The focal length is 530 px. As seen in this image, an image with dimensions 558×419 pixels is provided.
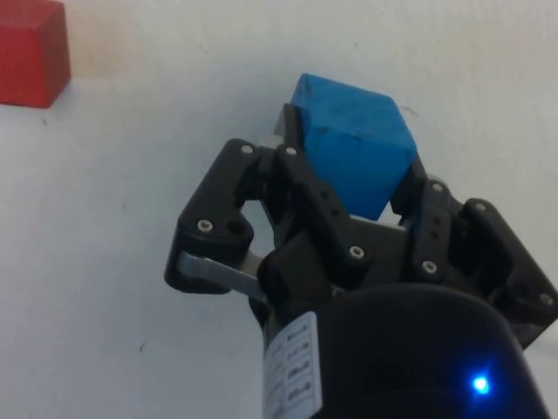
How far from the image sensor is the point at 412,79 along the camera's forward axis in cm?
36.7

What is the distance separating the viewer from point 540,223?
17.60 inches

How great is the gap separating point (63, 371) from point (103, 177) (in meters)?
0.247

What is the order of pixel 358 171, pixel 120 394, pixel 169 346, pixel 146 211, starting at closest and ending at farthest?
pixel 358 171 < pixel 146 211 < pixel 169 346 < pixel 120 394

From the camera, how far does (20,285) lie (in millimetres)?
469

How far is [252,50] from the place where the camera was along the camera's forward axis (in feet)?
1.150

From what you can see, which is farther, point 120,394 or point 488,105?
point 120,394

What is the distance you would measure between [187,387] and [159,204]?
9.34 inches

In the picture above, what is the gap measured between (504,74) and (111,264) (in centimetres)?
34.3

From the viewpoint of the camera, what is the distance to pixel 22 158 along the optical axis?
393 mm

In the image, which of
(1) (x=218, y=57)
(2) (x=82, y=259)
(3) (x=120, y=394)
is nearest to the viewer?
(1) (x=218, y=57)

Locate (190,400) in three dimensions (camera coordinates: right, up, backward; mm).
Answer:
(-98, -197, -579)

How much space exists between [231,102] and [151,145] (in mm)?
69

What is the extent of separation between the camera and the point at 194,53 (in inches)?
13.81

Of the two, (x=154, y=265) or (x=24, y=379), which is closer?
(x=154, y=265)

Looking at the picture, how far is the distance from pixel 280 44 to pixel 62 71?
0.458ft

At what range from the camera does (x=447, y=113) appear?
38.3 cm

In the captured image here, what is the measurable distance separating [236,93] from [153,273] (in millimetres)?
186

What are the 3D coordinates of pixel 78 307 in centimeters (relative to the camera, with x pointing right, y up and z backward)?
(-18.5, -8.1, -48.8)

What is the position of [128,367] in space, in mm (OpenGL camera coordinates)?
(-154, -150, -542)

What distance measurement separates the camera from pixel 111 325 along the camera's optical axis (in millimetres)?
504

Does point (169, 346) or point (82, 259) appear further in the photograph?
point (169, 346)

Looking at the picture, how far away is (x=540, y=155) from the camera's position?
1.337 feet
